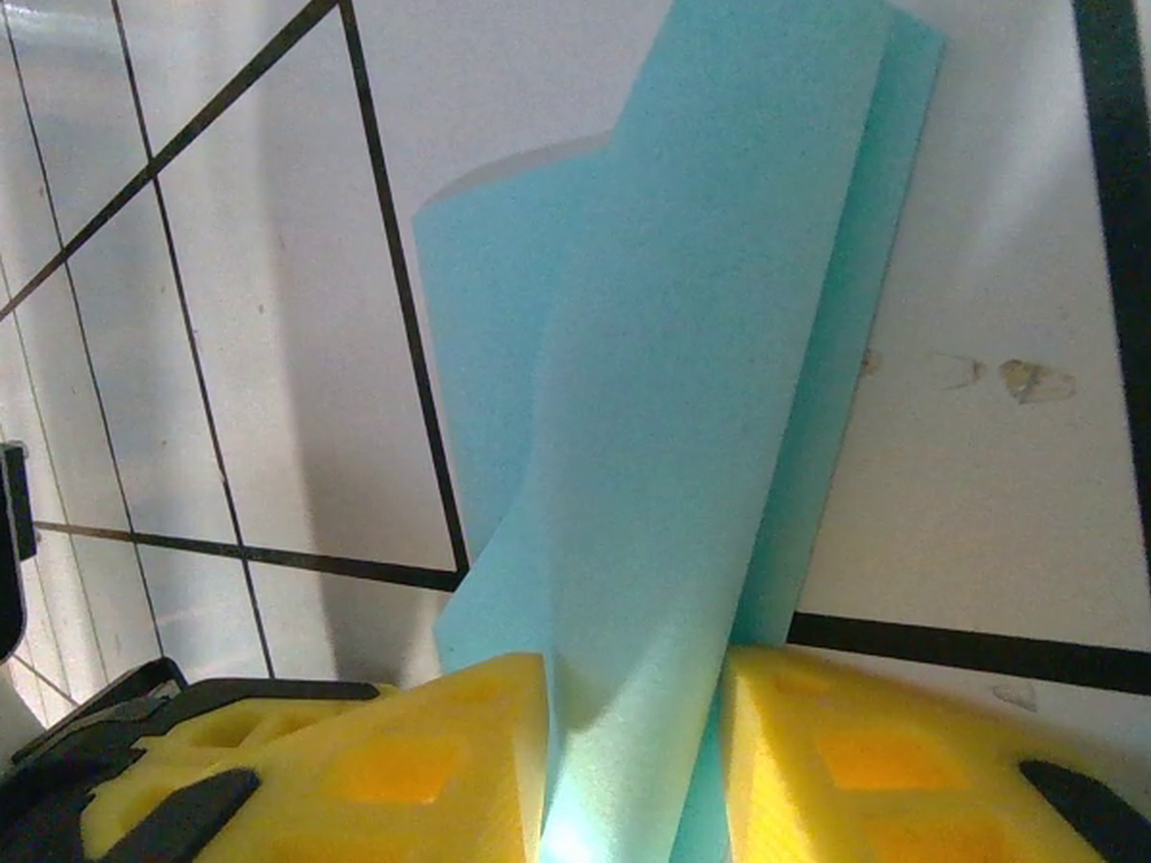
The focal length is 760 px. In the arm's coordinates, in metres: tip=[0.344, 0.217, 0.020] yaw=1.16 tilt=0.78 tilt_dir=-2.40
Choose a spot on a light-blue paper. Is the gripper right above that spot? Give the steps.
Light-blue paper: at (646, 362)
Going straight down, the gripper lands at: (631, 690)
Offset right in the picture ≈ 0.005 m
Offset up in the picture ≈ 0.040 m
Picture right, in the arm's axes = (cos(yaw), sin(yaw)) = (cos(1.16), sin(1.16)) = (0.399, 0.917)
Picture up, in the arm's axes = (-sin(yaw), cos(yaw)) = (-0.917, 0.399)
Move = offset right × picture right + offset up × picture up = 0.005 × (0.399, 0.917) + 0.040 × (-0.917, 0.399) = (-0.035, 0.021) m
New position = tip + move = (0.344, 0.217) + (-0.035, 0.021) = (0.309, 0.238) m
Distance to move = √((-0.035)² + 0.021²) = 0.041 m
Lined up (within 0.02 m)? 0.041 ≥ 0.02, so no
